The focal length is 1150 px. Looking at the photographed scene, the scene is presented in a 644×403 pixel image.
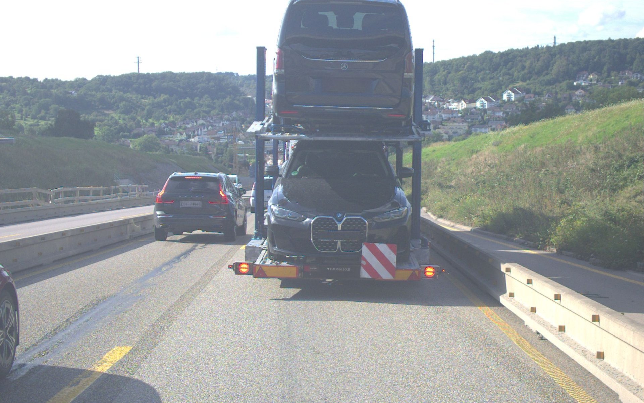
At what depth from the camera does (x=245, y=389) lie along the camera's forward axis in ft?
27.1

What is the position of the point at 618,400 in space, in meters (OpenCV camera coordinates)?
(2.05, 1.39, 7.91)

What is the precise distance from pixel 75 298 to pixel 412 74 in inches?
197

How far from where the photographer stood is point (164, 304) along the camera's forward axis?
13.6 metres

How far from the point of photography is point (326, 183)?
14.8m

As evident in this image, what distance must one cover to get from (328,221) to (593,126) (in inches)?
2481

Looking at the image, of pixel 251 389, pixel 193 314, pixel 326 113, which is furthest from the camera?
pixel 326 113

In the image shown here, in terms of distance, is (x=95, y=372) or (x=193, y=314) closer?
(x=95, y=372)

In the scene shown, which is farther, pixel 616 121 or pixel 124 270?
pixel 616 121

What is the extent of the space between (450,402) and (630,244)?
1210 cm

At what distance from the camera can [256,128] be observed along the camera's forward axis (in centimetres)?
1481

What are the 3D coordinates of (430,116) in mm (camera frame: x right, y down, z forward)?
(1669, -1218, 17323)

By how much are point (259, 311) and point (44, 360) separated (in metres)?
3.87

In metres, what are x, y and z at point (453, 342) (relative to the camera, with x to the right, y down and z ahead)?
(1.24, 1.34, 10.67)

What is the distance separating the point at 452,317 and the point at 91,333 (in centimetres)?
394

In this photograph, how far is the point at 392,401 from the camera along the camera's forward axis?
789 centimetres

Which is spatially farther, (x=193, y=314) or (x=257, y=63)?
(x=257, y=63)

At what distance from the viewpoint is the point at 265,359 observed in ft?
31.5

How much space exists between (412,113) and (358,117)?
2.25 ft

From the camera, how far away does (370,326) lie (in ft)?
38.8

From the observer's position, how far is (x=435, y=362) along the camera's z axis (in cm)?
942

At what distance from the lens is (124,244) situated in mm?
24866

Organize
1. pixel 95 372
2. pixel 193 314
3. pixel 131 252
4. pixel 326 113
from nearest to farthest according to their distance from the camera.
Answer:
1. pixel 95 372
2. pixel 193 314
3. pixel 326 113
4. pixel 131 252
